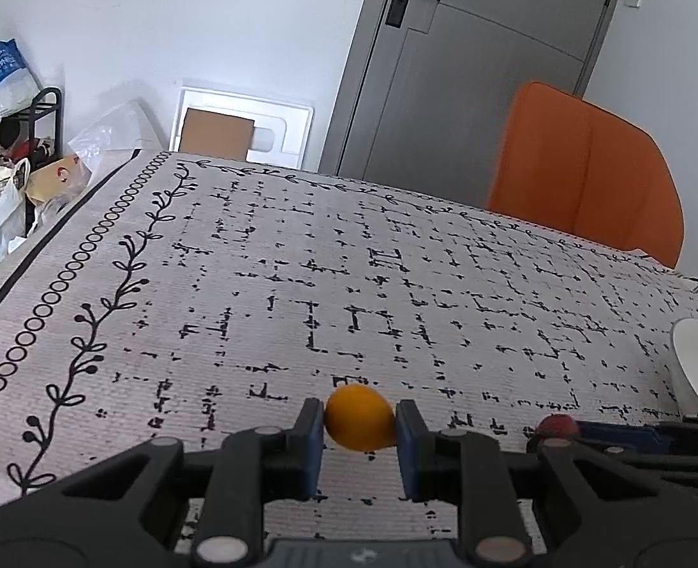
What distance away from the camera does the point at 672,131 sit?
3.596 ft

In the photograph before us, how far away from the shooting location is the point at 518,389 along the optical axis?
0.241 meters

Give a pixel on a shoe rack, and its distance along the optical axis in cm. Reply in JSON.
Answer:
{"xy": [57, 125], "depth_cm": 142.6}

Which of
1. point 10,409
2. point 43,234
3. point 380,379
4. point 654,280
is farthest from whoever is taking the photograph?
point 654,280

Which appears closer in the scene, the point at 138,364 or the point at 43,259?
the point at 138,364

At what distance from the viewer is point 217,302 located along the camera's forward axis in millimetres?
244

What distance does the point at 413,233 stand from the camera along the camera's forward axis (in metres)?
0.385

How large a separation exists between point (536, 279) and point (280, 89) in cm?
137.1

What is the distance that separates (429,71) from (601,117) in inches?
34.34

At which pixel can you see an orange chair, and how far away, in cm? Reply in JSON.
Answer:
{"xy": [582, 172], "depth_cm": 75.6}

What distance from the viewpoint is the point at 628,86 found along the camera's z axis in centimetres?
129.7

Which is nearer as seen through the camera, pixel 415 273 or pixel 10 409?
pixel 10 409

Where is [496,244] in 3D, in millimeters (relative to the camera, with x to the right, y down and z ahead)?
(132, -36, 414)

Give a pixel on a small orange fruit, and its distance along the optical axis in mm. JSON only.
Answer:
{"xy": [359, 416], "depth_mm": 141}

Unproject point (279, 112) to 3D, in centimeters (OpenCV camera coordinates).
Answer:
(-23.6, -58.1, 152.4)

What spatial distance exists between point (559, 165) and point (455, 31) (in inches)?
38.07

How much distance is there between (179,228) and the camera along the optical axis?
30.0cm

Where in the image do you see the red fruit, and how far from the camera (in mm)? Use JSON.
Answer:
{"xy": [557, 424], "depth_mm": 203}

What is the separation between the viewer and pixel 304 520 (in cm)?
15.4

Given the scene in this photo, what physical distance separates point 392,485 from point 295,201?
0.839 feet

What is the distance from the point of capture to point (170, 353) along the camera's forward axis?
204 mm

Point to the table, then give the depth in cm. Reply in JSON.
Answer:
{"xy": [304, 255], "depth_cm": 30.6}
